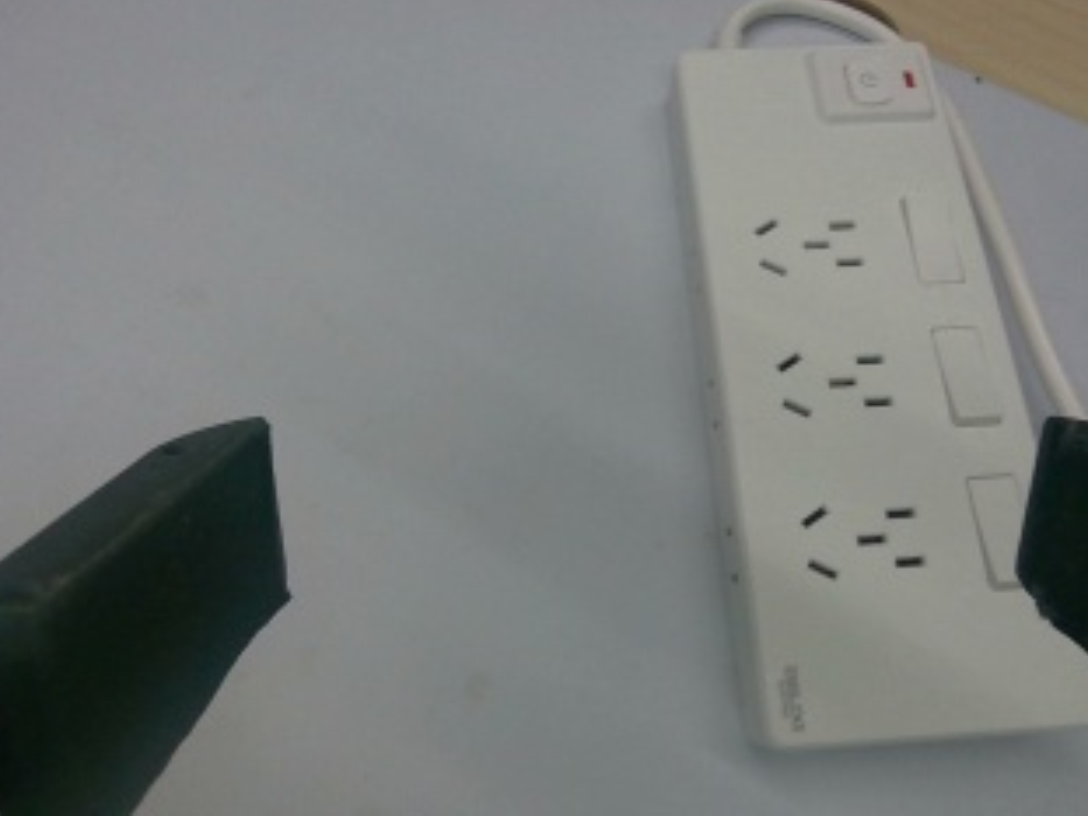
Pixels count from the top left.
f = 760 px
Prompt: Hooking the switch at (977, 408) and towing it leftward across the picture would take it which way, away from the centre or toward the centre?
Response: toward the centre

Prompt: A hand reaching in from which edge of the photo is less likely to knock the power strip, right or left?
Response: left

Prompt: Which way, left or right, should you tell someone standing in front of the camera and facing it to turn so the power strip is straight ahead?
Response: left

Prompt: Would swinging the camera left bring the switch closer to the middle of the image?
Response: no

